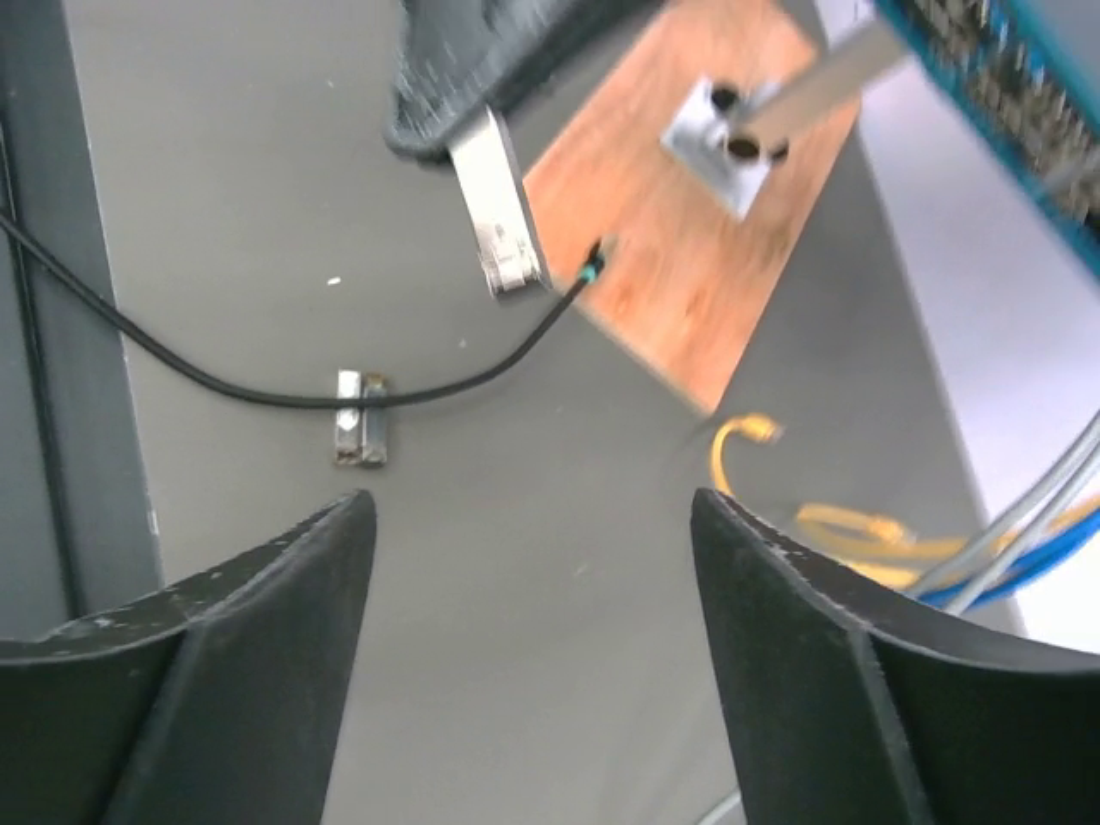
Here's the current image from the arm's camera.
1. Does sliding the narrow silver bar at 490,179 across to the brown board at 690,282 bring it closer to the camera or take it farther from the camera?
farther
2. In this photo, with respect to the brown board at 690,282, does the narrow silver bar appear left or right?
left
